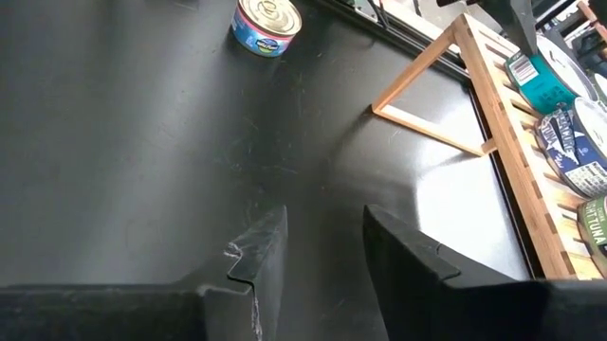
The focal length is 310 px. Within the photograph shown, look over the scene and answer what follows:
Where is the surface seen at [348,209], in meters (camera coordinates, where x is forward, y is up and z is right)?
(0.357, -0.045, 0.054)

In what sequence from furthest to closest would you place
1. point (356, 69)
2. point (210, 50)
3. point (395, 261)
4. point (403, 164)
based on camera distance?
point (356, 69), point (403, 164), point (210, 50), point (395, 261)

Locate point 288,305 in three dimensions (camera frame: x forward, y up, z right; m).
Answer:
(0.273, -0.120, -0.011)

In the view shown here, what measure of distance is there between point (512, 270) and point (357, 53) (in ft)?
1.363

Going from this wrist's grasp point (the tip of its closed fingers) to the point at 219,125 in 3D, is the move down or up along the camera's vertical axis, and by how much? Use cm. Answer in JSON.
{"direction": "up", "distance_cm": 6.6}

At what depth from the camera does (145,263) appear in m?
0.236

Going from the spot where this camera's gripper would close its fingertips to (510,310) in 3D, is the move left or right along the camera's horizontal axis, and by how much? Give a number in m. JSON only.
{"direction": "right", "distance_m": 0.017}

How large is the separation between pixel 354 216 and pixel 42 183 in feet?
0.944

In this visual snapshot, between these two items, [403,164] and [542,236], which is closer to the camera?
[542,236]

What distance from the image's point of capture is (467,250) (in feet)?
1.391

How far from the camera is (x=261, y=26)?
0.371 metres

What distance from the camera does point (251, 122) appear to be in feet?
1.150

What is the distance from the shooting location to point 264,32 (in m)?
0.377

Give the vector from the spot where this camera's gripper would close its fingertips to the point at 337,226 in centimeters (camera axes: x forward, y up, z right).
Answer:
(22.9, -4.3, 2.8)

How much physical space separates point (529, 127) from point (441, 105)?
316mm

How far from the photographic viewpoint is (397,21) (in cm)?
60.5

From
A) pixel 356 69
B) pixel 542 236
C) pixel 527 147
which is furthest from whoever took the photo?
pixel 356 69

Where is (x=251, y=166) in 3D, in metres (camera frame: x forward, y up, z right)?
(0.323, 0.004, -0.052)

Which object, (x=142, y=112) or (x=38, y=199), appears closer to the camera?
(x=38, y=199)

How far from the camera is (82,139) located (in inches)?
10.12

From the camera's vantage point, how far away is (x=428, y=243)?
75mm

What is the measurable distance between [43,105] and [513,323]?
33.2 centimetres

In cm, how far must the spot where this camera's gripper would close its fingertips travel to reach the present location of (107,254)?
19.9

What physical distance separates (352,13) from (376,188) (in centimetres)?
34.6

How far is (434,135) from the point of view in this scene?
513mm

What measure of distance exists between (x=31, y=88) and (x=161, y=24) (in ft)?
0.509

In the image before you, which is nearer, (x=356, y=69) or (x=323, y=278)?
(x=323, y=278)
